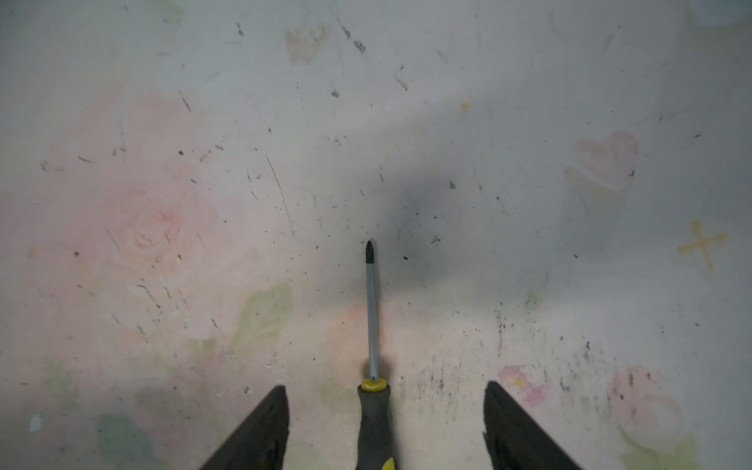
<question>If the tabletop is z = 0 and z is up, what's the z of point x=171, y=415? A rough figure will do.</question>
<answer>about 0 mm</answer>
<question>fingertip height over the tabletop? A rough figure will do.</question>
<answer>about 64 mm</answer>
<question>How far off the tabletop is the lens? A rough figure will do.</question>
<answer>about 161 mm</answer>
